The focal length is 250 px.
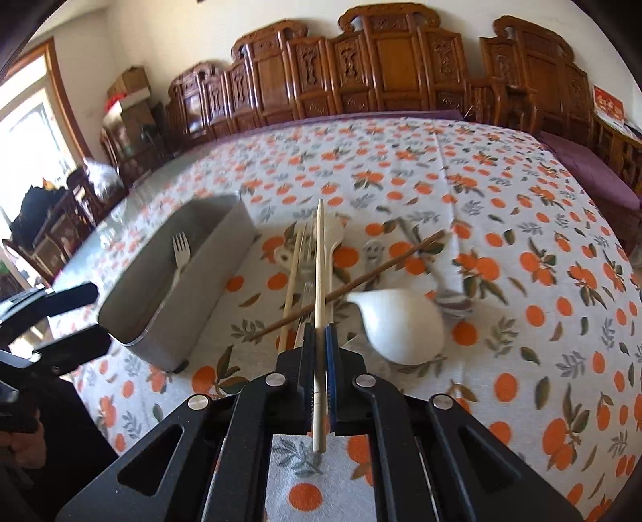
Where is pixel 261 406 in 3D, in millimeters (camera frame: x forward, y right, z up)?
(64, -17, -40)

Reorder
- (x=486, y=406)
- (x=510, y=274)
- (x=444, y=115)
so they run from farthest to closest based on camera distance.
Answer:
1. (x=444, y=115)
2. (x=510, y=274)
3. (x=486, y=406)

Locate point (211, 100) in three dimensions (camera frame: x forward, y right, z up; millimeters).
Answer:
(1289, -750, 1182)

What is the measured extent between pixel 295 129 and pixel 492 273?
652 millimetres

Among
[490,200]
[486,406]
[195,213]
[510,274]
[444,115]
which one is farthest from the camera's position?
[444,115]

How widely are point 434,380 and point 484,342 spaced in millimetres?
50

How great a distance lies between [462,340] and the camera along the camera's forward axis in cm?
15.4

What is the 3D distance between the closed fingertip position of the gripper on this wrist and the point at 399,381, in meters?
0.067

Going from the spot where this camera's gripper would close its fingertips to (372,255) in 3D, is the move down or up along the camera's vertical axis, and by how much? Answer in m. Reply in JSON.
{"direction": "up", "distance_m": 0.051}

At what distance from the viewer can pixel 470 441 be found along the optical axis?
0.156 feet

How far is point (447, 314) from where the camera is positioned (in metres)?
0.172

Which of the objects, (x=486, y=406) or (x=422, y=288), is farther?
(x=422, y=288)

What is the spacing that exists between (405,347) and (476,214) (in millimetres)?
194

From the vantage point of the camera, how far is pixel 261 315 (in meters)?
0.212

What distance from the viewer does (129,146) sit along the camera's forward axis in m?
1.324

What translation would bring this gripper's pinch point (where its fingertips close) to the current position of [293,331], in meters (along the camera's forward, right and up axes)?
(0.065, -0.022, -0.012)

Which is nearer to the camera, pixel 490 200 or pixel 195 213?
pixel 490 200

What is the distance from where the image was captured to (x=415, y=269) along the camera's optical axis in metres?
0.208

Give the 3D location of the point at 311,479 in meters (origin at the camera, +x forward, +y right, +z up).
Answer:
(0.114, -0.005, -0.130)

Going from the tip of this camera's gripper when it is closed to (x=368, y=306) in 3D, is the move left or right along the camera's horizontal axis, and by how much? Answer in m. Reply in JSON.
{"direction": "right", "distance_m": 0.033}

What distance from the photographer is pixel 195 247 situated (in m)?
0.314

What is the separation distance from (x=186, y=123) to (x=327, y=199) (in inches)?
73.62

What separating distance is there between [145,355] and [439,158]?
0.469 metres

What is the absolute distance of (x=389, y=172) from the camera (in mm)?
337

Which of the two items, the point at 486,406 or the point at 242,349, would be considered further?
the point at 242,349

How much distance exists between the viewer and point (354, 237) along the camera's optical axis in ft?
0.831

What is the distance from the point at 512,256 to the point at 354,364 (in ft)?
0.679
